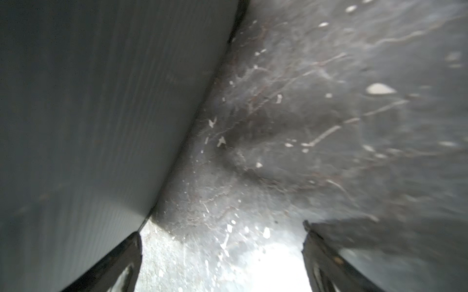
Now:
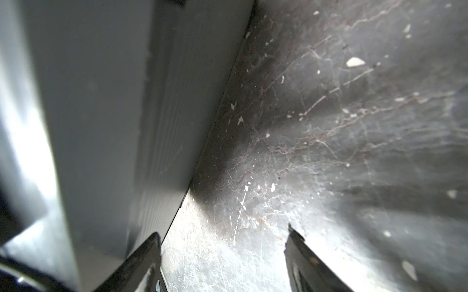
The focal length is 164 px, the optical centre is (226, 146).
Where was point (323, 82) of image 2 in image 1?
[335, 108]
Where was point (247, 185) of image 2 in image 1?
[230, 225]
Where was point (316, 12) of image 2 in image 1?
[323, 24]
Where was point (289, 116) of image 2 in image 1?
[288, 145]
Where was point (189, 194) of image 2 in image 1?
[150, 223]
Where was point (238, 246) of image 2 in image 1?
out of view
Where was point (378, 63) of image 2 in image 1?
[414, 95]
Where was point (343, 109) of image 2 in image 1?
[365, 146]
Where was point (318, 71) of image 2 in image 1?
[328, 95]
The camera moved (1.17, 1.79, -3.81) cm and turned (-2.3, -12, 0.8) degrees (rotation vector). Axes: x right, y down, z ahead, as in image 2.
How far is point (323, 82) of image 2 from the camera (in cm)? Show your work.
Match in image 1: (335, 108)
Lens distortion: small
Without the rotation = (335, 108) rotated by (2.3, 12, -0.8) degrees = (395, 91)
Shift in x = 395 - 323 = 72 px
Pixels from centre = 395 - 226 = 169 px
Depth = (focal length * move right - pixels from centre * move ahead) / shift = (164 * 1.17 - 169 * (-3.81)) / 72 = (191.88 - (-643.89)) / 72 = 835.77 / 72 = 11.6 cm
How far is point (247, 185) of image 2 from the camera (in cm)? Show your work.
Match in image 1: (230, 225)
Lens distortion: small, but non-square pixels can throw off triangulation
Depth by eye: about 17.9 cm
